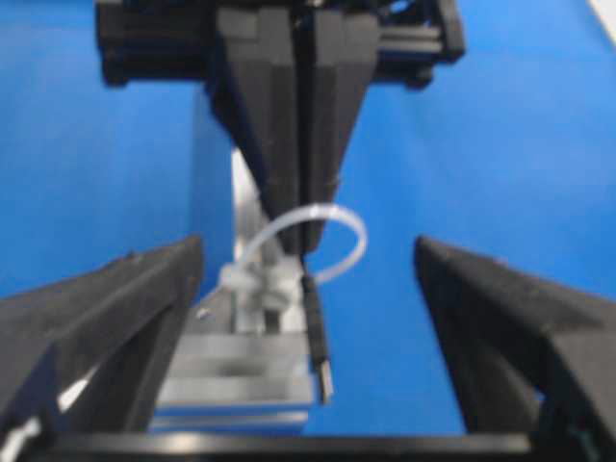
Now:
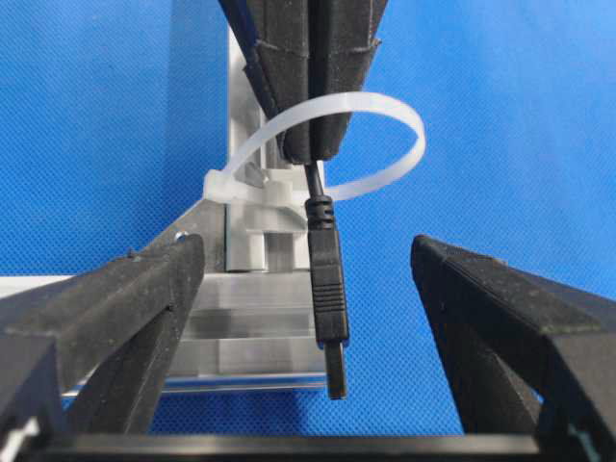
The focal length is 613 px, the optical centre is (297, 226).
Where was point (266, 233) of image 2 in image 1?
[265, 311]
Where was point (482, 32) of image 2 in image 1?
[417, 181]
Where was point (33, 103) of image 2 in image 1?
[91, 228]
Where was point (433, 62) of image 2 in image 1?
[382, 202]
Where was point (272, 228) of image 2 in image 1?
[270, 305]
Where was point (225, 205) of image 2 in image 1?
[235, 293]
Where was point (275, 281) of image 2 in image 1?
[272, 341]
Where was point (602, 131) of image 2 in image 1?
[508, 249]
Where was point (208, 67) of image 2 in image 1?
[219, 205]
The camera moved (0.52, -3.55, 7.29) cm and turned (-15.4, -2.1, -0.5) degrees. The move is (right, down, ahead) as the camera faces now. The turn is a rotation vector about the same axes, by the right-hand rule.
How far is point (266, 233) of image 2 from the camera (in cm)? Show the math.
Match in image 1: (265, 311)
Lens distortion: small
Corrected for the turn = (265, 311) rotated by (15.4, 2.1, 0.5) degrees = (288, 145)
Shift in y = 145 - 233 = -88 px
Pixels from centre = 145 - 226 = -81 px
Depth = (focal length × move down - pixels from centre × move ahead) / shift = (613 × (-3.55) - (-81) × 7.29) / (-88) = (-2176.15 - (-590.49)) / (-88) = -1585.66 / (-88) = 18.0 cm
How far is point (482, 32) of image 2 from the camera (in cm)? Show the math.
Match in image 1: (417, 181)
Lens distortion: small
Corrected for the turn = (417, 181) rotated by (15.4, 2.1, 0.5) degrees = (450, 8)
Shift in x = 450 - 482 = -32 px
Pixels from centre = 450 - 297 = 153 px
Depth = (focal length × move right - pixels from centre × move ahead) / shift = (613 × 0.52 - 153 × 7.29) / (-32) = (318.76 - 1115.37) / (-32) = -796.61 / (-32) = 24.9 cm
